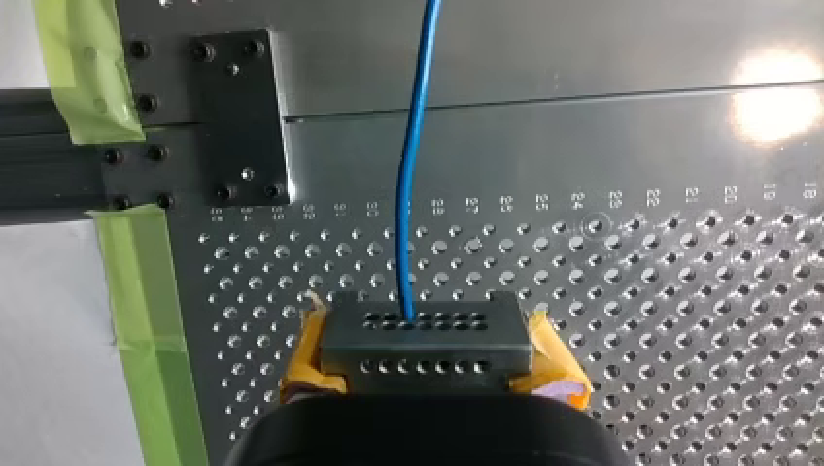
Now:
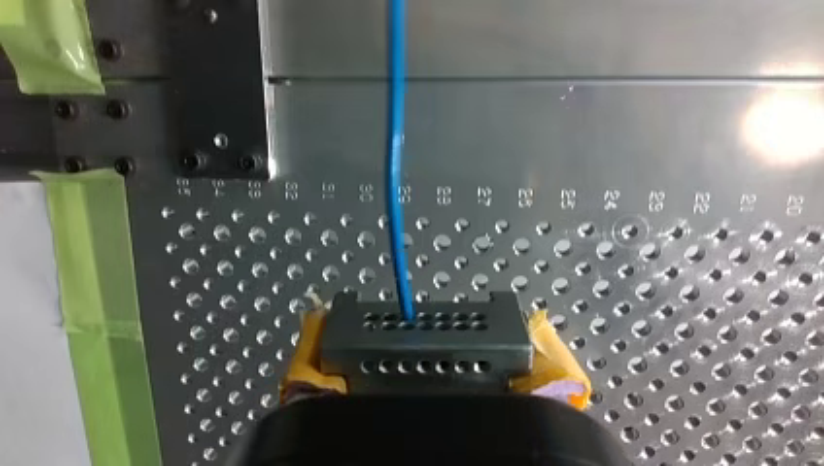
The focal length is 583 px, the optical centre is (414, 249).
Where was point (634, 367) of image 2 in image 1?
[611, 342]
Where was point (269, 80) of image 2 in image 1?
[285, 120]
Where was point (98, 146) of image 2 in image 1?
[141, 185]
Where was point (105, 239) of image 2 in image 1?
[151, 265]
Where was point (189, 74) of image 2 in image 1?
[218, 120]
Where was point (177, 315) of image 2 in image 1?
[216, 327]
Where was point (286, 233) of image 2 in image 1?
[306, 249]
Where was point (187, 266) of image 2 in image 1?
[223, 284]
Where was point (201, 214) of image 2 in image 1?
[233, 237]
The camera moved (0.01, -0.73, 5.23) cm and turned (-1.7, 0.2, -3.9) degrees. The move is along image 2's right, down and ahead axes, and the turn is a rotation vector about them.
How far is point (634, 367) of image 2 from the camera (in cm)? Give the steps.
Match in image 1: (611, 342)
Lens distortion: small
Without the rotation = (611, 342) rotated by (1.7, -0.2, 3.9) degrees = (602, 337)
Parallax in x = 602 − 634 = -32 px
Pixels from centre = 602 − 414 = 188 px
Depth = (focal length × move right − pixels from centre × move ahead) / parallax = (583 × 0.01 − 188 × 5.23) / (-32) = (5.83 − 983.24) / (-32) = -977.41 / (-32) = 30.5 cm
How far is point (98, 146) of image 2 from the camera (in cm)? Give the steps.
Match in image 1: (141, 185)
Lens distortion: small
Without the rotation = (141, 185) rotated by (1.7, -0.2, 3.9) degrees = (143, 149)
Parallax in x = 143 − 98 = 45 px
Pixels from centre = 143 − 414 = -271 px
Depth = (focal length × move right − pixels from centre × move ahead) / parallax = (583 × 0.01 − (-271) × 5.23) / 45 = (5.83 − (-1417.33)) / 45 = 1423.16 / 45 = 31.6 cm
